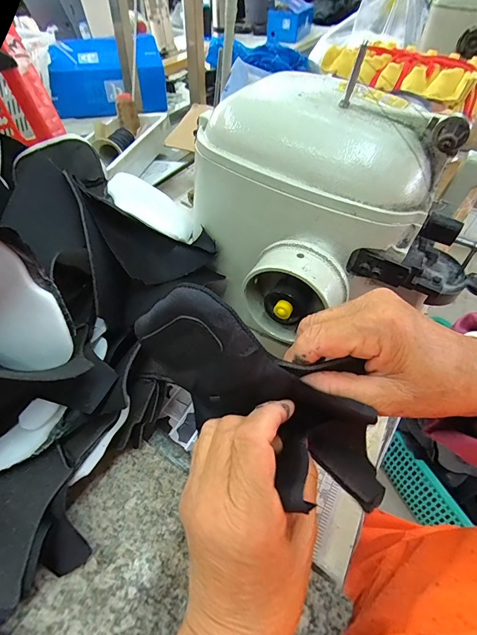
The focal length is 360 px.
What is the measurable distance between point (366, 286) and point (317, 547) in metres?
0.248

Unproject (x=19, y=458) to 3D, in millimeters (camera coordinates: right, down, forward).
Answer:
(-171, 110, 279)

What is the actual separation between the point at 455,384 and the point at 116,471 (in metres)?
0.287

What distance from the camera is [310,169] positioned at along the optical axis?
0.953 ft

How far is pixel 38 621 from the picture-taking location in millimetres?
257

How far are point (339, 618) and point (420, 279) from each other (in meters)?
0.283

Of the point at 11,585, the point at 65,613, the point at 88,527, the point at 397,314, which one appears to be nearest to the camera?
the point at 397,314

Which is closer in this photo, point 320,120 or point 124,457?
point 320,120

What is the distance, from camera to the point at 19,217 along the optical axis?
0.281 meters

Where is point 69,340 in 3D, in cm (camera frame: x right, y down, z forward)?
(-12.6, 1.7, 26.7)

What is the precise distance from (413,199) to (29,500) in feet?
1.241

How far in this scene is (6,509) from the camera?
0.269m

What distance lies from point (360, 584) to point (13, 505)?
0.318m

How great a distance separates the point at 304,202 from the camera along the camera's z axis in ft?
0.968

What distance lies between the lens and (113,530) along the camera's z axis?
0.298 meters

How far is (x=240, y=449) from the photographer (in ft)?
0.565

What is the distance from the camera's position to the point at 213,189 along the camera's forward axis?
33.8cm

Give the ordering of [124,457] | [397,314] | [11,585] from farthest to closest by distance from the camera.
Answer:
1. [124,457]
2. [11,585]
3. [397,314]

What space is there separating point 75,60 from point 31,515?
37.39 inches

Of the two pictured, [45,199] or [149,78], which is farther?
[149,78]

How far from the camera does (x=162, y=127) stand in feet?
2.474

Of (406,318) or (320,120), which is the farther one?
(320,120)

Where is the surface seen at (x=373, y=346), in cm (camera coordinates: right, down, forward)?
(7.2, 1.5, 18.9)
